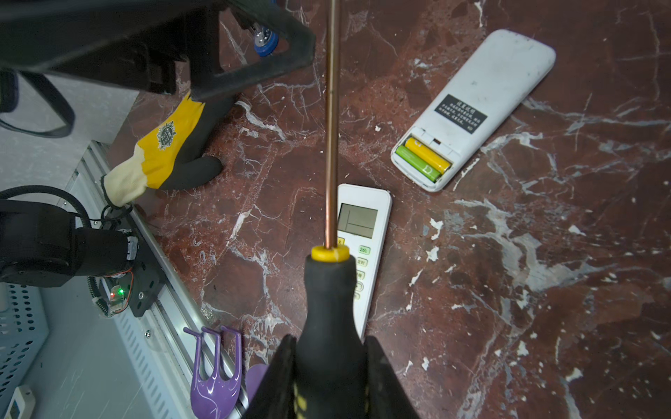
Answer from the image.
Between pixel column 516, row 158 and pixel column 330, row 254, the more distant from the lens is pixel column 516, row 158.
Measured from the camera, the screwdriver located at column 329, row 318 is 74 mm away.
The distance from the camera to pixel column 324, row 361 is 73 mm.
In the depth comparison of pixel column 264, row 133 and pixel column 167, row 215, the closer one is pixel column 264, row 133.
The scene depth at pixel column 218, row 239 is 309 mm.
